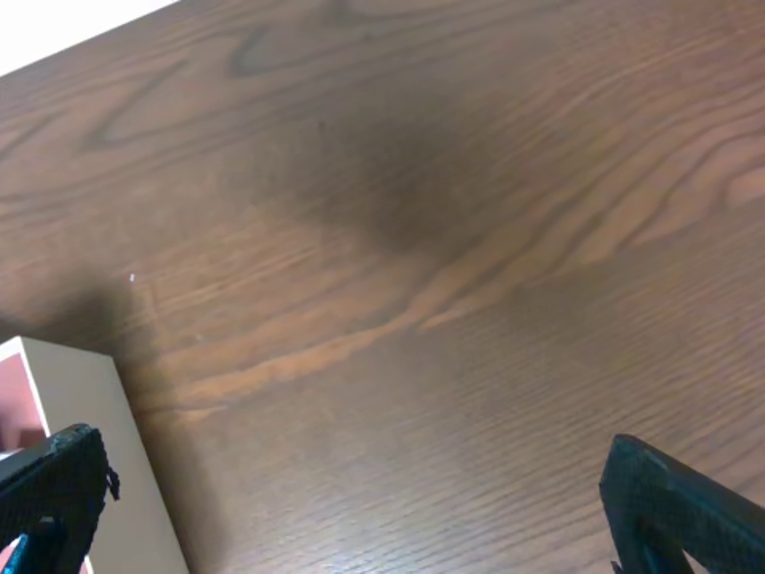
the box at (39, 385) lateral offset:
7 in to the left
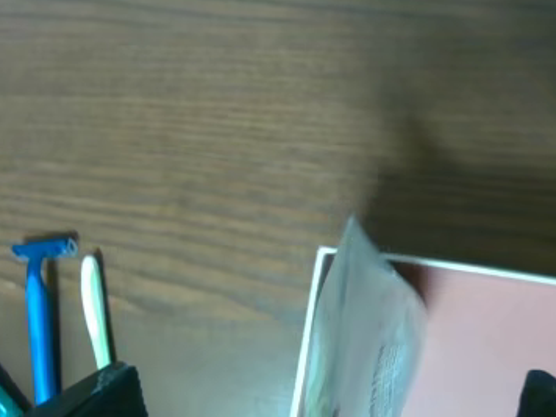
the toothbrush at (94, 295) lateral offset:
6 in to the left
